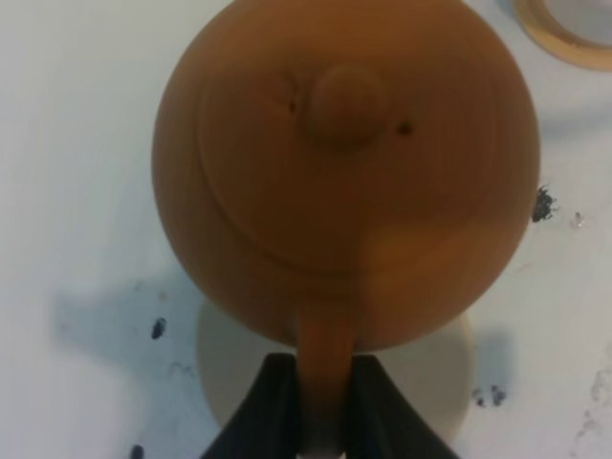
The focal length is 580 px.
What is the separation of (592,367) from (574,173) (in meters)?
0.064

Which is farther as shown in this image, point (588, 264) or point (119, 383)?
point (119, 383)

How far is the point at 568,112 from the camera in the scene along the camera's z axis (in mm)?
199

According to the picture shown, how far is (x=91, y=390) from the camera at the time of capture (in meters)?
0.270

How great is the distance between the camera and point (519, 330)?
0.202 meters

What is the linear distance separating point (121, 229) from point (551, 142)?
0.185 m

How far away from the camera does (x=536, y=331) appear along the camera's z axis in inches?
7.87

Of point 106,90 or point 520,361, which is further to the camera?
point 106,90

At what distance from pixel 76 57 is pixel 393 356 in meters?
0.209

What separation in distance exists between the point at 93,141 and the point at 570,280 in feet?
0.710

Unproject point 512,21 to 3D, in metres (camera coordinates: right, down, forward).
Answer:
(0.074, -0.072, 0.207)

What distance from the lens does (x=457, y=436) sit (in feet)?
0.680

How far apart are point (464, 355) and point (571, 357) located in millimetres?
34

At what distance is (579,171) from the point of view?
19.7 centimetres

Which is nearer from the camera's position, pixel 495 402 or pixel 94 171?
pixel 495 402

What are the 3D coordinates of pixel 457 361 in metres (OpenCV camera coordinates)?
(0.054, 0.048, 0.204)

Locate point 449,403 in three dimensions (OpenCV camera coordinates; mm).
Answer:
(52, 62, 205)

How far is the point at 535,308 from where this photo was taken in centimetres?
20.0

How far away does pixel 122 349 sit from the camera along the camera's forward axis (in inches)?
10.39

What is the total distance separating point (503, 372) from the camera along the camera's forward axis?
203 mm
